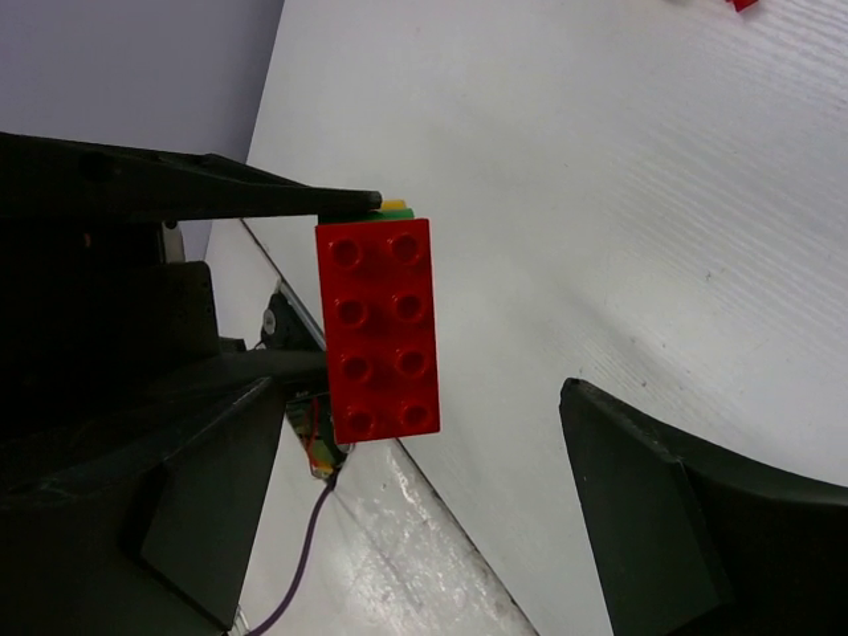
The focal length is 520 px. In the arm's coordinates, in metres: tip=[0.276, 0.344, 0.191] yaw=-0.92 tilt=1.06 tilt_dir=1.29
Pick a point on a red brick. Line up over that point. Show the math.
Red brick: pixel (378, 333)
Spot straight below the gripper: (428, 387)
Gap right in the image ≈ -0.008 m
Gap up in the image ≈ 0.015 m
Image right, in the arm's axes = (cos(yaw), sin(yaw)) = (cos(-0.92), sin(-0.92)) = (0.606, -0.796)
Image up, in the arm's axes = (-sin(yaw), cos(yaw)) = (0.796, 0.606)
Move = gap right * image right + gap up * image up = -0.008 * (0.606, -0.796) + 0.015 * (0.796, 0.606) = (0.007, 0.015) m
Target = tip + move = (0.276, 0.344) + (0.007, 0.015) = (0.283, 0.359) m
Length of the move = sqrt(0.007^2 + 0.015^2) = 0.017 m
Lined up to begin with (within 0.02 m)? 0.017 < 0.02, so yes
